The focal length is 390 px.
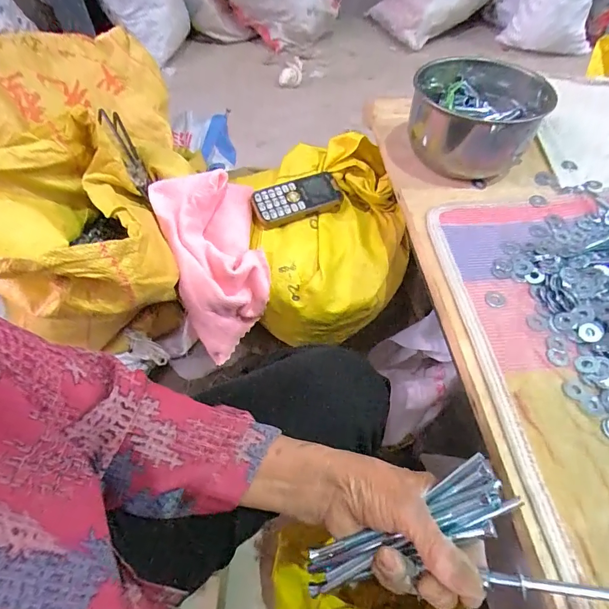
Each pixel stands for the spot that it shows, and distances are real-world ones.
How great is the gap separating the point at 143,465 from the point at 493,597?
0.463 metres

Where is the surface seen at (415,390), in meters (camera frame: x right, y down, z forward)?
(0.176, 0.137, 0.612)

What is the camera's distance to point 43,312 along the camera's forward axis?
385 millimetres

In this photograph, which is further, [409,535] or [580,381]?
[580,381]

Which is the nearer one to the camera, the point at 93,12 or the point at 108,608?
the point at 108,608

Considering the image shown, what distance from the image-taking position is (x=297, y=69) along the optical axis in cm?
144.2

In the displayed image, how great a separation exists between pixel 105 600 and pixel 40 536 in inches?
2.69

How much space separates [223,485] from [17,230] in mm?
329

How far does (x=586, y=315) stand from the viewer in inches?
14.51

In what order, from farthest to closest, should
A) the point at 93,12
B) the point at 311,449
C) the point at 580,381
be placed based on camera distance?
1. the point at 93,12
2. the point at 580,381
3. the point at 311,449

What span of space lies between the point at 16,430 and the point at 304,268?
35.1 centimetres

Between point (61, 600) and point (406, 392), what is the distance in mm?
499

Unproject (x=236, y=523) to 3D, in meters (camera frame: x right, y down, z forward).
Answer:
(-0.070, 0.226, 0.398)

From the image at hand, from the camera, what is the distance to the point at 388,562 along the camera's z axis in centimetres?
26.1

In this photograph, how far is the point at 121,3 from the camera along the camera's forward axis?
1.373m

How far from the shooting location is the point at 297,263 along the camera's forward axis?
0.516 m

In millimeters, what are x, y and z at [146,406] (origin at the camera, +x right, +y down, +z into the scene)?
(-136, 87, 330)

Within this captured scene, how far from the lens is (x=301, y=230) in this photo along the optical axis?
54.2cm

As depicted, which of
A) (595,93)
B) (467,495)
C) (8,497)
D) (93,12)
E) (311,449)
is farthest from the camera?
(93,12)

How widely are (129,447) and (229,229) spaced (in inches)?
11.67

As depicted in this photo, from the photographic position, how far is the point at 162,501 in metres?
0.312

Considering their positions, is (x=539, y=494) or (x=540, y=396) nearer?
(x=539, y=494)

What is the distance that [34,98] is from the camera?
574 mm
